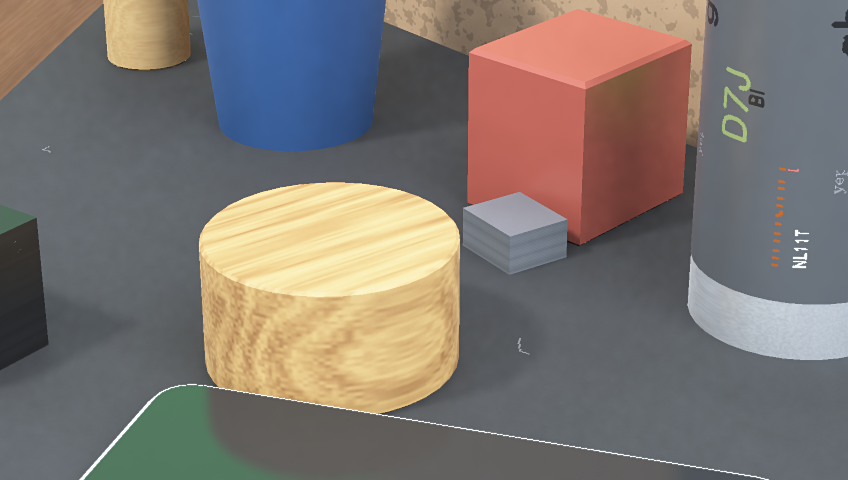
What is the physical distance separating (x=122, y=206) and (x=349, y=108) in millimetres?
78

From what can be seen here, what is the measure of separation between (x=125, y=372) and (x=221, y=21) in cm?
14.3

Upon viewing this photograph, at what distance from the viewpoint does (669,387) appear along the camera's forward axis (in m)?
0.465

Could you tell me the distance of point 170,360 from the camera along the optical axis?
1.564 feet

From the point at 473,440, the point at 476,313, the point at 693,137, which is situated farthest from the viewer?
the point at 693,137

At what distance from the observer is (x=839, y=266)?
0.466 metres

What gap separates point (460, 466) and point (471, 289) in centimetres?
9.8

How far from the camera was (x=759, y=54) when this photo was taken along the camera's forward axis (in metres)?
0.449

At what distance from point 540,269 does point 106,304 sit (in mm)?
113

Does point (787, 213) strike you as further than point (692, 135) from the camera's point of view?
No

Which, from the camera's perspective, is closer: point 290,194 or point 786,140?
point 786,140

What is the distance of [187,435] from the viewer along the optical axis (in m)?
0.430

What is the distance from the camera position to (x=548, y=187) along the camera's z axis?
532mm

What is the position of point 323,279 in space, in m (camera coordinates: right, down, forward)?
(-0.022, 0.009, 0.443)

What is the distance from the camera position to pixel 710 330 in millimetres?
488

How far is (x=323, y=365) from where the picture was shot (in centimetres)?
44.4

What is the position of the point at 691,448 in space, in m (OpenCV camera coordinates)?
(0.059, 0.046, 0.440)
